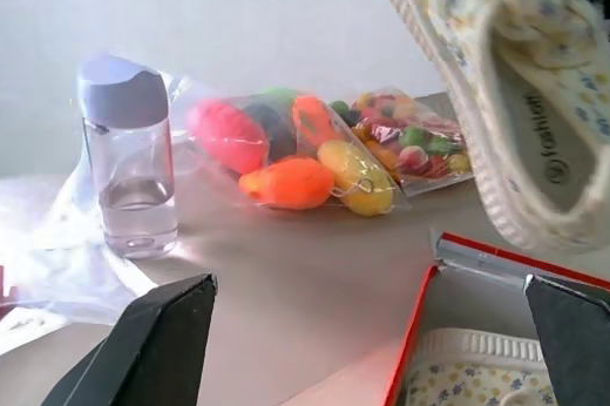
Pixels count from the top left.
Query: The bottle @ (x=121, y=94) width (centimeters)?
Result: around 5.3 centimeters
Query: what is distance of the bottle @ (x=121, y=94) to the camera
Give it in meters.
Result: around 0.280 meters
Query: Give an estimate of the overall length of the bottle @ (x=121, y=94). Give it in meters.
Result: around 0.132 meters
